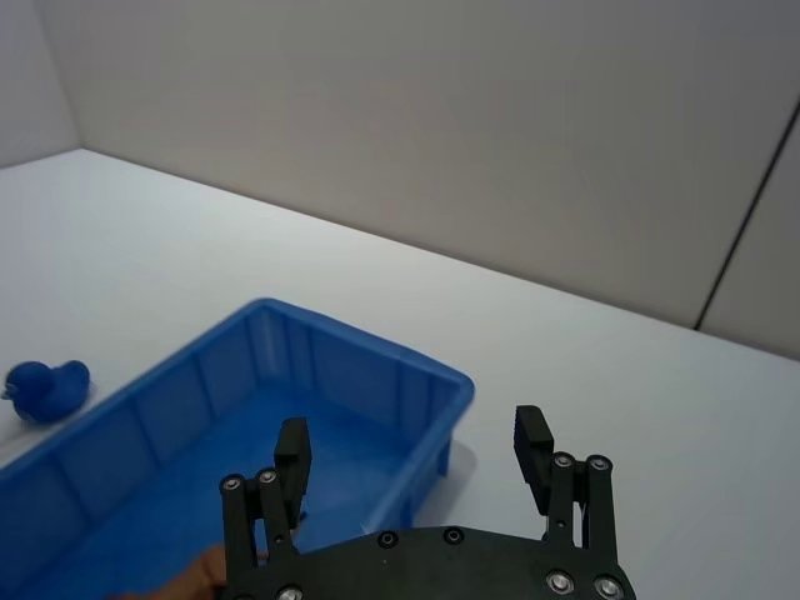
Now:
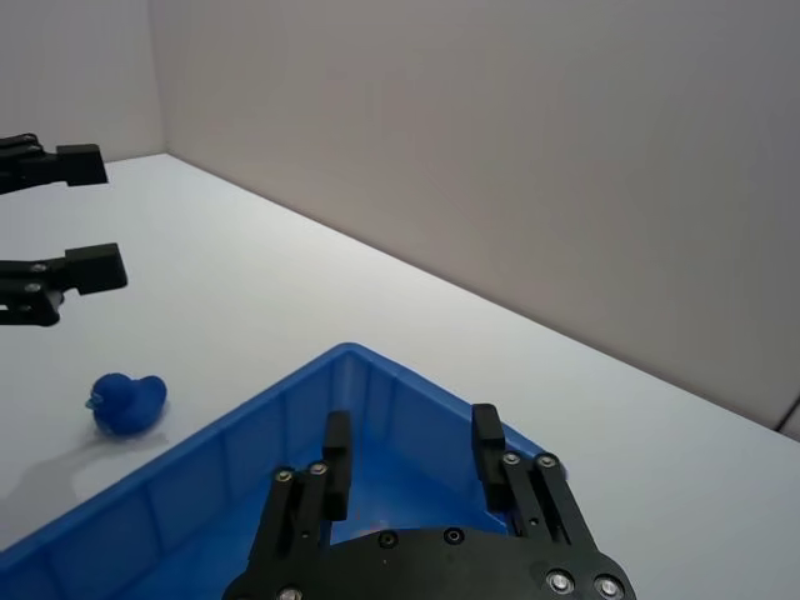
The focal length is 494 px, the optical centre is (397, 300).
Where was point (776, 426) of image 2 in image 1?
[695, 325]
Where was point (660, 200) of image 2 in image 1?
[559, 120]
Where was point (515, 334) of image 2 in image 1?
[445, 275]
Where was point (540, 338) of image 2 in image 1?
[469, 275]
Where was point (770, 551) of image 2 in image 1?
[684, 434]
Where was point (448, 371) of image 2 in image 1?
[378, 318]
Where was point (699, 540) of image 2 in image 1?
[620, 435]
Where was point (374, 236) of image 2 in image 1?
[301, 201]
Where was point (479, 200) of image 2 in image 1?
[393, 148]
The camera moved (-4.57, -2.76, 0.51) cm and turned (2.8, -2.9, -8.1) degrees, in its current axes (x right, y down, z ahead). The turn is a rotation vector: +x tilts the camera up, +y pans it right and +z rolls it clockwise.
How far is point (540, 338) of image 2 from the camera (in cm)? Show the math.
Same point in image 1: (469, 275)
Lens distortion: small
Without the rotation = (469, 275) rotated by (-2.8, 2.9, 8.1) degrees = (496, 311)
Parallax in x = 496 - 540 = -44 px
Pixels from centre = 496 - 397 = 99 px
Depth = (focal length * move right - pixels from centre * move ahead) / parallax = (494 * (-4.57) - 99 * 0.51) / (-44) = (-2257.58 - 50.49) / (-44) = -2308.07 / (-44) = 52.5 cm
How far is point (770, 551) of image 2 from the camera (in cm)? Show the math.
Same point in image 1: (684, 434)
Lens distortion: small
Without the rotation = (684, 434) rotated by (-2.8, 2.9, 8.1) degrees = (699, 508)
Parallax in x = 699 - 770 = -71 px
Pixels from centre = 699 - 397 = 302 px
Depth = (focal length * move right - pixels from centre * move ahead) / parallax = (494 * (-4.57) - 302 * 0.51) / (-71) = (-2257.58 - 154.02) / (-71) = -2411.6 / (-71) = 34.0 cm
